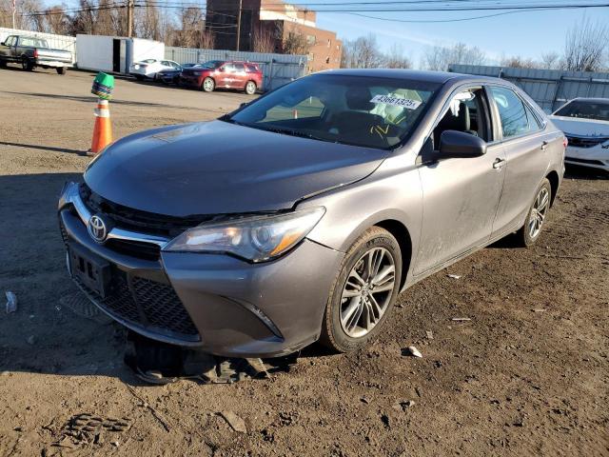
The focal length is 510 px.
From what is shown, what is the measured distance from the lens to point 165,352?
2.76 metres

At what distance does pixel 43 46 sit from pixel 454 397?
107ft

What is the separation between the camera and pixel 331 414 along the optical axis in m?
2.57

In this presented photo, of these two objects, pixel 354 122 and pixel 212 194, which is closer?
pixel 212 194

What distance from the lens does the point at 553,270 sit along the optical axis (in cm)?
485

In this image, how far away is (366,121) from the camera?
11.8 ft

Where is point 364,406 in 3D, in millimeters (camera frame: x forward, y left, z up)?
(2662, -312, -918)

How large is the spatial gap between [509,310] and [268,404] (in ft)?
7.27

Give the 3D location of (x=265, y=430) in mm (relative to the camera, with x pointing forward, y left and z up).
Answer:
(2420, 186, -951)

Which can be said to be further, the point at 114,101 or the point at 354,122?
the point at 114,101

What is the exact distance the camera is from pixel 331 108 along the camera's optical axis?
12.9 ft

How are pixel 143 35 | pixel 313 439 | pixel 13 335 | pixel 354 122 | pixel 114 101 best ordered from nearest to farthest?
pixel 313 439
pixel 13 335
pixel 354 122
pixel 114 101
pixel 143 35

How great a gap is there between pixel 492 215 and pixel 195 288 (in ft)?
9.04

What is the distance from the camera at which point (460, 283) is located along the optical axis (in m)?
4.40

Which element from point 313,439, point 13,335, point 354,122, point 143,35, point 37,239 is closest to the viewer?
point 313,439

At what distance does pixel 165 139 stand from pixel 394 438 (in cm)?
230

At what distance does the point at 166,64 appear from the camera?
32.2 meters

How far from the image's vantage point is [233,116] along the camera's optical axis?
166 inches

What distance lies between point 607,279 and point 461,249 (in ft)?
5.88

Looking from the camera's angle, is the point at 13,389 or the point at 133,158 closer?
the point at 13,389

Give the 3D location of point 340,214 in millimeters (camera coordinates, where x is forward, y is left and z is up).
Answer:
(2662, -185, 71)

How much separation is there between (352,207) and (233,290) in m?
0.79

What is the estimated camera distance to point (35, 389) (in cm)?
257
